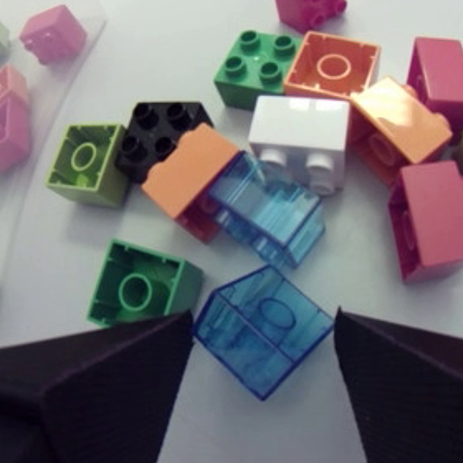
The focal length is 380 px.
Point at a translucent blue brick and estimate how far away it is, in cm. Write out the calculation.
Position in the image: (268, 215)
Endpoints: (243, 242), (287, 180)
Span in the image = √((287 − 243)² + (242 − 180)²) = 76 px
Real span ≈ 2.4 cm
Distance = focal length × real span ÷ span in the image = 380 × 2.4 ÷ 76 = 12.0 cm
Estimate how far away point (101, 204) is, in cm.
15.7
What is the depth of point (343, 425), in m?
0.116
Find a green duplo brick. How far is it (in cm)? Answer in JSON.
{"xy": [257, 62], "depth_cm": 14.8}
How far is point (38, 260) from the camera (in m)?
0.161
